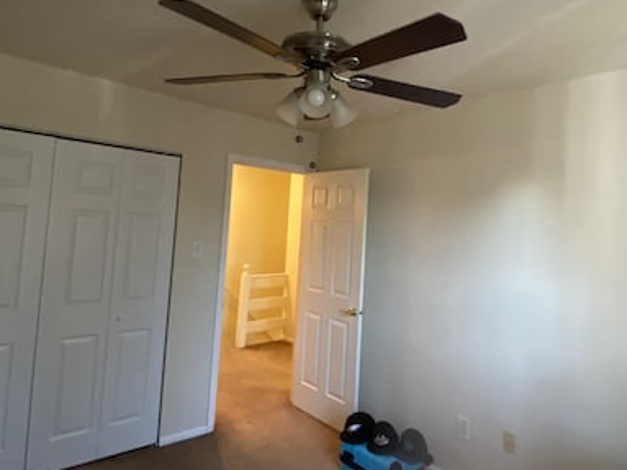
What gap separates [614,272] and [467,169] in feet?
3.36

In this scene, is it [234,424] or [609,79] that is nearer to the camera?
[609,79]

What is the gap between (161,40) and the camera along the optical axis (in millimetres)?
2164

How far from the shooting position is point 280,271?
6.35 m

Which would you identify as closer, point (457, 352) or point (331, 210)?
point (457, 352)

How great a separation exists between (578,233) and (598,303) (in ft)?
1.22

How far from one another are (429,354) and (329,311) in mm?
897

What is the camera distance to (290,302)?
6.15 metres

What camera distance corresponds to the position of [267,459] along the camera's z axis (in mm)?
3099

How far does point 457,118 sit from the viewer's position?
279cm

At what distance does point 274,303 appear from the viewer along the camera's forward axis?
6.02 meters

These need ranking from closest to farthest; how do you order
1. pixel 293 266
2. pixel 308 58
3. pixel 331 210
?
pixel 308 58, pixel 331 210, pixel 293 266

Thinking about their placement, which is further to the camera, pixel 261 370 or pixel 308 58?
pixel 261 370

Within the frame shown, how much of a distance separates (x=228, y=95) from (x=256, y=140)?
58 cm

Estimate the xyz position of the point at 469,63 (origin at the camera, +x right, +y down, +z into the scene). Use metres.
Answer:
(0.81, -0.89, 2.13)

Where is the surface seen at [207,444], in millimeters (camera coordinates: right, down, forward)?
(-735, 1477, 3314)

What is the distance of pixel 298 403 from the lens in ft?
12.7

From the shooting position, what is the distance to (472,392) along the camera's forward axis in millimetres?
2731

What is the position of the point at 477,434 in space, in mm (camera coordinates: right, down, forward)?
(1024, 1219, 2709)

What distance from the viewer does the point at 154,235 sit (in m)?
3.16

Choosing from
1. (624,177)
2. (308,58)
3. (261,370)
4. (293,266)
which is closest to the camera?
(308,58)

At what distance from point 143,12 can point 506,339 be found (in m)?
2.55

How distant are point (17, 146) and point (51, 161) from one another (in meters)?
0.18
